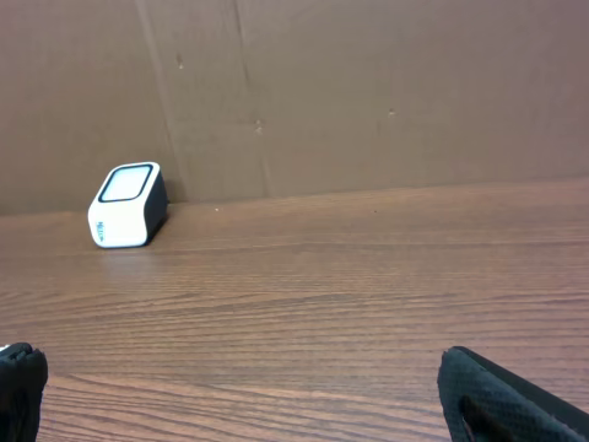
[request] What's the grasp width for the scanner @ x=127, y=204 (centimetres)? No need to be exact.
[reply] Probably around 11 cm.
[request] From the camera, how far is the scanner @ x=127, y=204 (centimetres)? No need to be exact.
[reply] The depth is 56 cm.
